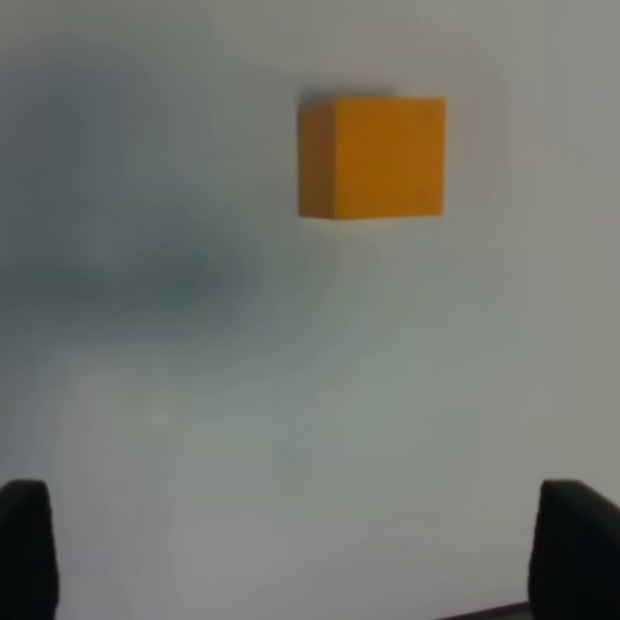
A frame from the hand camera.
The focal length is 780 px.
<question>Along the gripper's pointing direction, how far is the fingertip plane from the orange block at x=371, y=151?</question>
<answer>Around 16.9 centimeters</answer>
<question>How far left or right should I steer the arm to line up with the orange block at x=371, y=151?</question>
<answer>2.9 centimeters to the right</answer>
